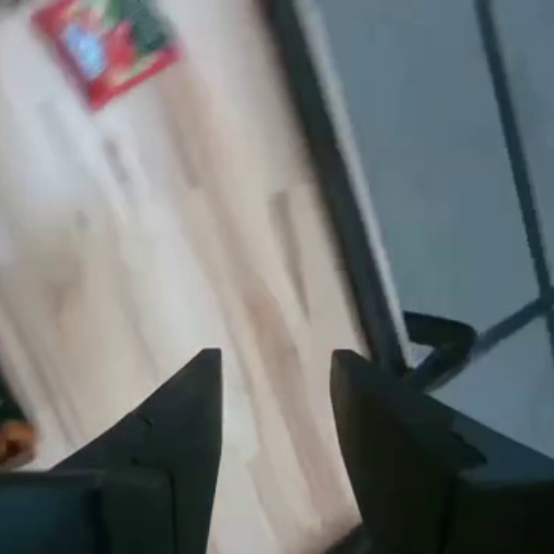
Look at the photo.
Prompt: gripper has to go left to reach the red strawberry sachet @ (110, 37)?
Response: yes

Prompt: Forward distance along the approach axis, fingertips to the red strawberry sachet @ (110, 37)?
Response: 256 mm

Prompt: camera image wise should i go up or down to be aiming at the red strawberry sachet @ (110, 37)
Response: up

